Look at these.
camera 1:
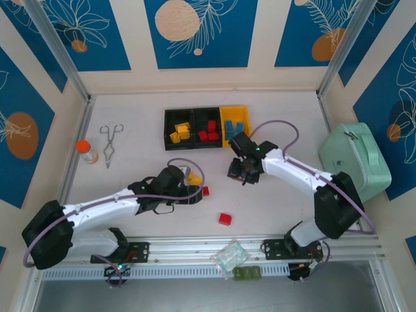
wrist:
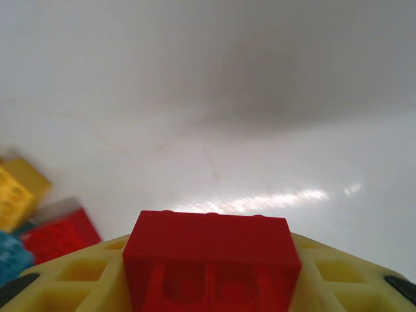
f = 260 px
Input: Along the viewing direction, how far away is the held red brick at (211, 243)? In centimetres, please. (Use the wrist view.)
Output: 7.1 cm
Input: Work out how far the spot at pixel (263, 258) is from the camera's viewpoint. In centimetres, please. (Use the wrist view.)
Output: 6.7 cm
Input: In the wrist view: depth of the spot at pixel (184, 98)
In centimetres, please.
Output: 15.1 cm
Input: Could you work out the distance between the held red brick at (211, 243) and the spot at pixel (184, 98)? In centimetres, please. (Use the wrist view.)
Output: 10.0 cm
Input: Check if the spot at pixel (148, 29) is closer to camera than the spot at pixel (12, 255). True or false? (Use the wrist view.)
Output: true
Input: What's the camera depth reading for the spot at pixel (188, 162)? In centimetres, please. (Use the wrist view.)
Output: 16.3 cm
